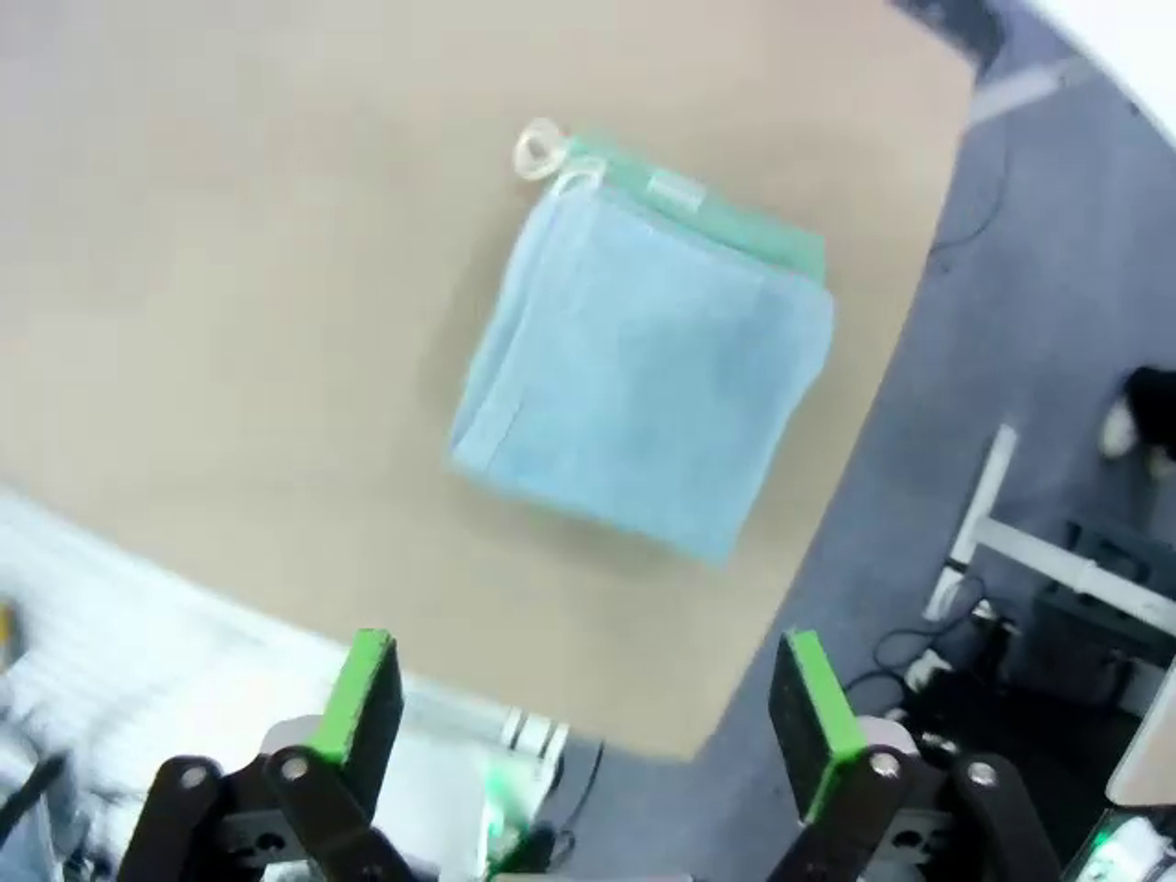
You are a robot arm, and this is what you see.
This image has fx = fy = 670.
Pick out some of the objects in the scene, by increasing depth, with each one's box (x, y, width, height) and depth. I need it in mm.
light blue towel: [452, 182, 380, 380], 365 mm
green towel: [568, 136, 257, 151], 371 mm

